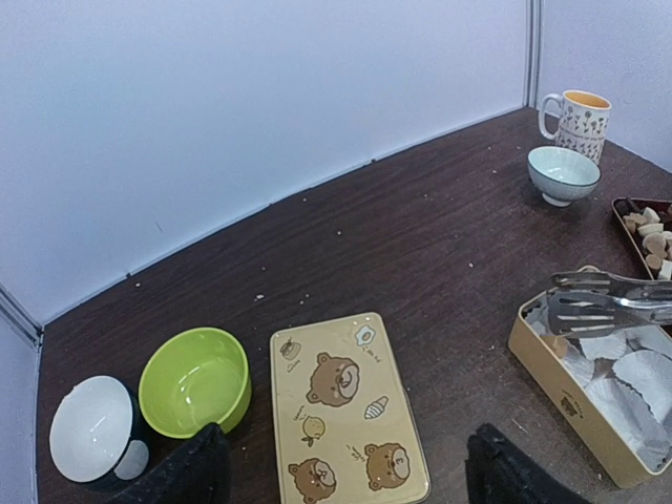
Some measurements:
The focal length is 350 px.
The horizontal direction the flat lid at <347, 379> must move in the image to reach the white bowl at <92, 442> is left.
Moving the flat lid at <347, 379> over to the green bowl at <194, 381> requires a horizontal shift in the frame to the left.
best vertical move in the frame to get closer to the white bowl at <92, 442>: down
